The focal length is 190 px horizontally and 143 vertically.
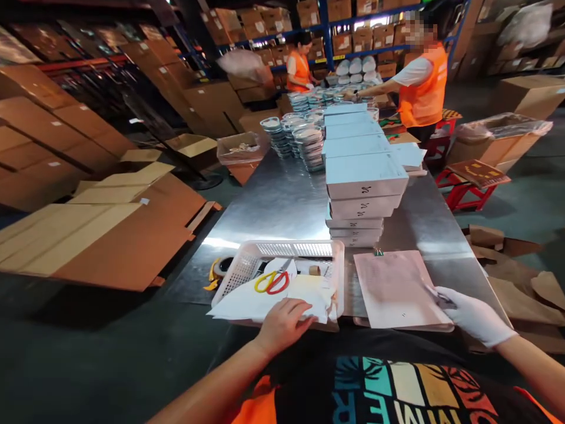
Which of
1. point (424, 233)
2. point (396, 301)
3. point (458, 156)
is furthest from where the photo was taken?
point (458, 156)

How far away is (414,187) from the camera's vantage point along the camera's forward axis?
860 mm

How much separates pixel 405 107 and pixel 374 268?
61.36 inches

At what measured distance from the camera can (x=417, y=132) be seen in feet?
4.49

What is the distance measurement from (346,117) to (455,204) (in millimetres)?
1273

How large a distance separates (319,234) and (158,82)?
16.207 ft

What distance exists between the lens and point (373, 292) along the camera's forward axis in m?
0.57

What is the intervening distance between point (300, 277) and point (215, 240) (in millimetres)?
580

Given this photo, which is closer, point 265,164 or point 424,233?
point 424,233

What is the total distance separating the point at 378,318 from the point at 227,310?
0.45m

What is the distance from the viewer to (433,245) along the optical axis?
61.1 cm

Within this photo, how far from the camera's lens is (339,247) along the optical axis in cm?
63.6

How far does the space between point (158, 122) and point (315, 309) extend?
2.54 metres

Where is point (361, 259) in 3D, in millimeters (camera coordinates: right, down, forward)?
(300, 241, 660)

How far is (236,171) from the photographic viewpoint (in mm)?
2556

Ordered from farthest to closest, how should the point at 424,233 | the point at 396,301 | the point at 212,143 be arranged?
the point at 212,143 > the point at 424,233 > the point at 396,301

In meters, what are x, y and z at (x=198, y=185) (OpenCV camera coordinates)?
(-1.259, -0.536, 3.306)

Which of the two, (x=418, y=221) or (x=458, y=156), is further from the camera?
(x=458, y=156)

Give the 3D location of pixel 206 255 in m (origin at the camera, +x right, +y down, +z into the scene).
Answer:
(-0.345, 0.273, 0.990)

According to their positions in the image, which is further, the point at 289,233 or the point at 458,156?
the point at 458,156

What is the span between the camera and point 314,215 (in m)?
0.99

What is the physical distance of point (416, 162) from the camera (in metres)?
0.86

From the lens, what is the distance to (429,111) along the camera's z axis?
1170 mm
